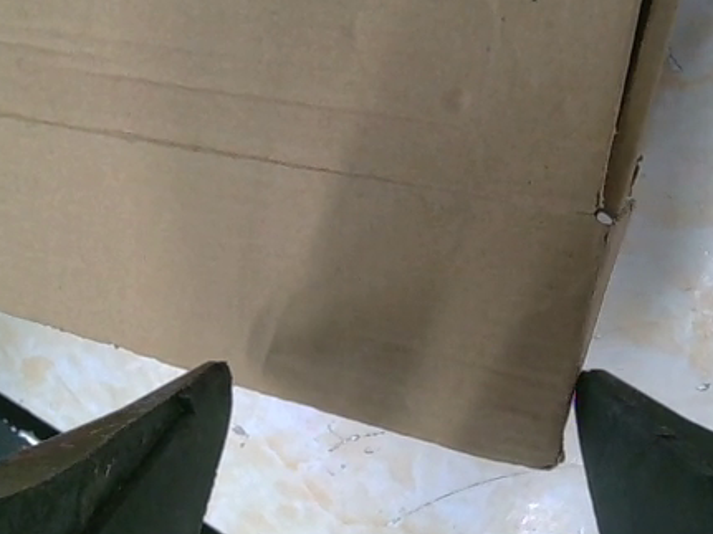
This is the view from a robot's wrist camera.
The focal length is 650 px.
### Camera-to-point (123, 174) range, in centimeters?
~16.6 cm

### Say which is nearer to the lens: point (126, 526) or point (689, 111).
point (126, 526)

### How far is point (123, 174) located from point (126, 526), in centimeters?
~9.6 cm

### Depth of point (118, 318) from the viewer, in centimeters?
~17.5 cm

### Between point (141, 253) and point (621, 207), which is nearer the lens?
point (621, 207)

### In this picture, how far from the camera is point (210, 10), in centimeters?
~14.7 cm

